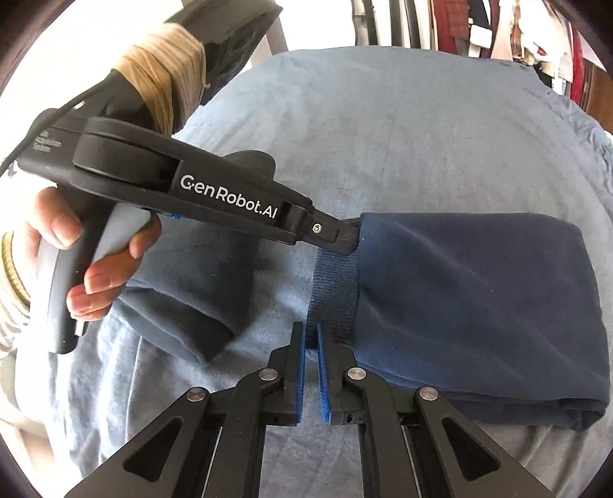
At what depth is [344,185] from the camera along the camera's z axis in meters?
0.228

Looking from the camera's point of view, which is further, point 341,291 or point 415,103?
point 415,103

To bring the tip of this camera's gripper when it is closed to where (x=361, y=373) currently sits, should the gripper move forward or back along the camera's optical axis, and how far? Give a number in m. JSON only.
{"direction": "back", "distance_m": 0.053}

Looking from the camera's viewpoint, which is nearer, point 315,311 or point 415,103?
point 315,311

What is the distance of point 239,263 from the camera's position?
175 mm

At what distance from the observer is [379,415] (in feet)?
0.183

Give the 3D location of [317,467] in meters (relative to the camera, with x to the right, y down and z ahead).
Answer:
(0.006, 0.129, 0.111)

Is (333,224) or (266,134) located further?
(266,134)

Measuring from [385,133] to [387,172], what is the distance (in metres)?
0.095

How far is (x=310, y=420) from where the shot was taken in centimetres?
13.0

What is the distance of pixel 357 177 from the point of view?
0.232 m

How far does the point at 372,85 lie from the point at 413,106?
14.8 centimetres

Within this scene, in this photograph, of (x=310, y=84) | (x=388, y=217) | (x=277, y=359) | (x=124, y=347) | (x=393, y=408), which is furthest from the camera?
(x=310, y=84)

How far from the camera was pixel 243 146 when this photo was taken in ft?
1.062

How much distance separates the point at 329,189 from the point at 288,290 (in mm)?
113

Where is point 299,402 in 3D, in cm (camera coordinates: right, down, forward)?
(-0.3, 4.5, 6.8)

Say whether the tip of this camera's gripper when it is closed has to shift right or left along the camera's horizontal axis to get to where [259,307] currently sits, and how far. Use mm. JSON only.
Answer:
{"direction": "left", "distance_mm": 39}

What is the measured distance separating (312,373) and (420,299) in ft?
0.274

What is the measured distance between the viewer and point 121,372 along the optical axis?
0.164 meters

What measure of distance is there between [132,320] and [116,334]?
6.1cm

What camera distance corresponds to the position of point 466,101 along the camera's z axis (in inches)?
12.66

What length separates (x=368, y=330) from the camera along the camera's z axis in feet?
0.443

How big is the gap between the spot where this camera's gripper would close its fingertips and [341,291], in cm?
3.0

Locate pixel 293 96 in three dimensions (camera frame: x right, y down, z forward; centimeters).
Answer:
(-3.3, -36.7, 41.9)

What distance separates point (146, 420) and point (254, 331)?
0.408ft

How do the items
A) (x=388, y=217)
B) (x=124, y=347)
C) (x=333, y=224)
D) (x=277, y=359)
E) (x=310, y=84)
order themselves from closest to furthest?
1. (x=277, y=359)
2. (x=333, y=224)
3. (x=388, y=217)
4. (x=124, y=347)
5. (x=310, y=84)

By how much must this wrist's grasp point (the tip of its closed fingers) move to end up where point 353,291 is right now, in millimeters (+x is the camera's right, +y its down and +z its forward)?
(26, -21, 10)
